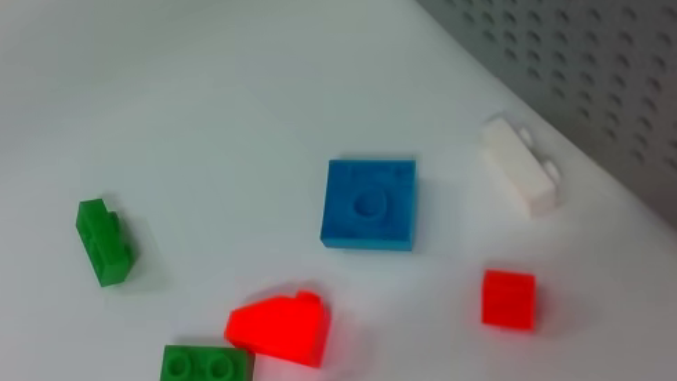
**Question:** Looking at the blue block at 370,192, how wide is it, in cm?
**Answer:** Around 3 centimeters

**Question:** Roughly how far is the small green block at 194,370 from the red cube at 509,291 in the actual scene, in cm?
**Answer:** Around 11 centimeters

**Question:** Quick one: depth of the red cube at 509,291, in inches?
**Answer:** Around 11 inches

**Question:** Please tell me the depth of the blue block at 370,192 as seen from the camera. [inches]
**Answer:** Around 12 inches

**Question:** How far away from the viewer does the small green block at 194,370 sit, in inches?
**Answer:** Around 12 inches

